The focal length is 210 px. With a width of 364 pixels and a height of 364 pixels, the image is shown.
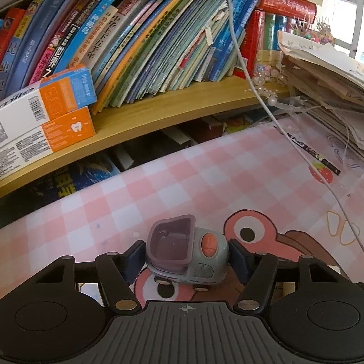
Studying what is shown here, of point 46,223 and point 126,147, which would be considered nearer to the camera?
point 46,223

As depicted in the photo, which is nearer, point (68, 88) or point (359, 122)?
point (68, 88)

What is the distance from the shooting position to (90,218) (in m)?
0.198

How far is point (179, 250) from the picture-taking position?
0.120 m

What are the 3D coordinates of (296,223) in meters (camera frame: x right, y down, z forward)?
(0.115, 0.041, 0.184)

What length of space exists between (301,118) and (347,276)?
293 millimetres

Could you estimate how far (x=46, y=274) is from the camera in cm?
7.3

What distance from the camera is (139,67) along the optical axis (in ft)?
0.828

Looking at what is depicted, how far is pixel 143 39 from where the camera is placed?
0.226m

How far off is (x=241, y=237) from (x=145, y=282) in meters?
0.092

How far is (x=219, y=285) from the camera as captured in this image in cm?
15.0

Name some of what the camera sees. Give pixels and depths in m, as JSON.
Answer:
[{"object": "wooden shelf", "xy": [159, 111], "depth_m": 0.261}, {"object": "pink checked mat", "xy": [187, 174], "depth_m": 0.236}, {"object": "small grey toy truck", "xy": [187, 252], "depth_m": 0.118}]

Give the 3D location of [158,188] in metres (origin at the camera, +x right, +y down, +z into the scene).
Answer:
(-0.025, 0.007, 0.223)

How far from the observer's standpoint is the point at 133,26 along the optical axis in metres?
0.214

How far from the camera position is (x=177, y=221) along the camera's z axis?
13.2cm

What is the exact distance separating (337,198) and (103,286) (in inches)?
10.20

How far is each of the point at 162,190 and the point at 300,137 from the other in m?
0.233
